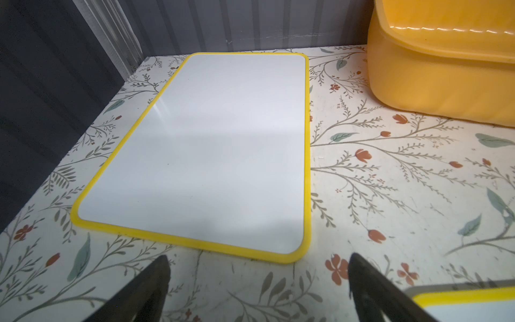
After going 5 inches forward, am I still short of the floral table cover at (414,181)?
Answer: no
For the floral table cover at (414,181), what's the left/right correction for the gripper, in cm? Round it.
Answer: Close to 14 centimetres right.
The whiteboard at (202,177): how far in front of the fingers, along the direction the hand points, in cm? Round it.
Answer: Looks like 9 centimetres.
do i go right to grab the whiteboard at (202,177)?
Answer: no
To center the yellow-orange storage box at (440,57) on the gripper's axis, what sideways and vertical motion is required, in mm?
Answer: You'd move 157 millimetres right and 92 millimetres up.
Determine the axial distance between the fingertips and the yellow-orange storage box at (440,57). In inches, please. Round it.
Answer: 4 inches in the pointing direction.
